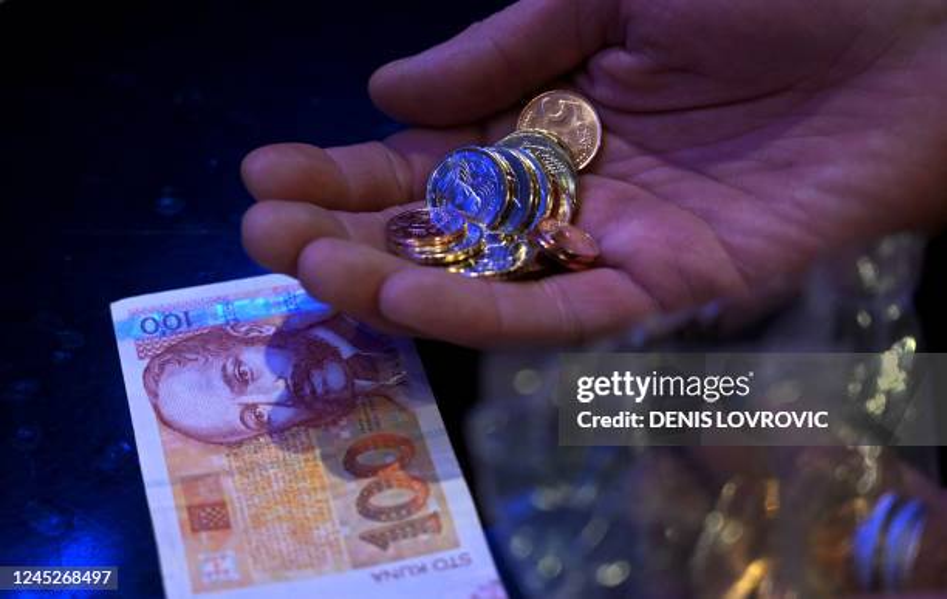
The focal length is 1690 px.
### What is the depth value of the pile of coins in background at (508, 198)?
0.40 metres or so.

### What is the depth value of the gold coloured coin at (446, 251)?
0.38 metres or so.

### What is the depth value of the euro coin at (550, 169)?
0.41 metres or so.

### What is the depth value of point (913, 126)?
0.40 metres or so.

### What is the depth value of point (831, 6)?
0.40 metres or so.

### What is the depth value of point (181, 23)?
0.49 metres or so.

